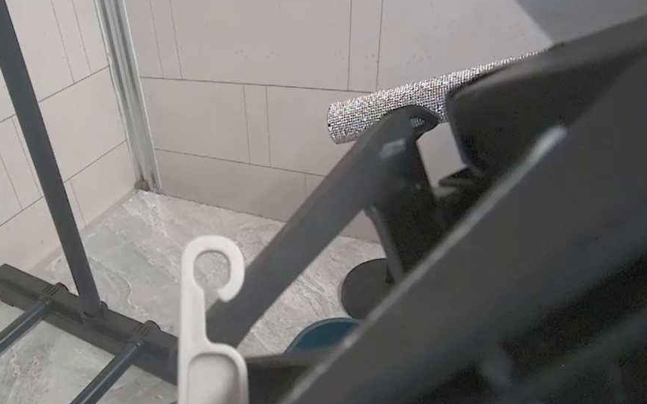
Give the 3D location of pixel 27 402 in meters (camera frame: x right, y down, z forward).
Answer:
(-0.313, 0.199, 0.460)

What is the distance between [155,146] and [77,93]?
0.17 metres

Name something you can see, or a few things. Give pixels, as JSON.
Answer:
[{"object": "white clothespin", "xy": [208, 364]}]

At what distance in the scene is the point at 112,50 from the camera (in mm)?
758

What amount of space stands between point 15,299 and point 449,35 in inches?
23.84

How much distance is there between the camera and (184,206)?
77.4cm

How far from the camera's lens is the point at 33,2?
2.045 feet

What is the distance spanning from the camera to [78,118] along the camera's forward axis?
0.71m

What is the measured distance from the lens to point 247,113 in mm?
758

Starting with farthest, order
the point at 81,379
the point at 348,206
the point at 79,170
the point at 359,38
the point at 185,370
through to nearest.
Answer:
1. the point at 79,170
2. the point at 359,38
3. the point at 81,379
4. the point at 348,206
5. the point at 185,370

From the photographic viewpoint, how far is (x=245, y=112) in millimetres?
759

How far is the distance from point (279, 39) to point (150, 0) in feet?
0.69

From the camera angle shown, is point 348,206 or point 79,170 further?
point 79,170

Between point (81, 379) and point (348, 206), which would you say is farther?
point (81, 379)

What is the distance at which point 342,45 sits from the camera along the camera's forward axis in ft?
2.19

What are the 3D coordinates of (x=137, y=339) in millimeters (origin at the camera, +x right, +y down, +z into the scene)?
(-200, 138, 494)

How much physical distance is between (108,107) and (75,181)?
12.7cm

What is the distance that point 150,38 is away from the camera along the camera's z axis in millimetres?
759
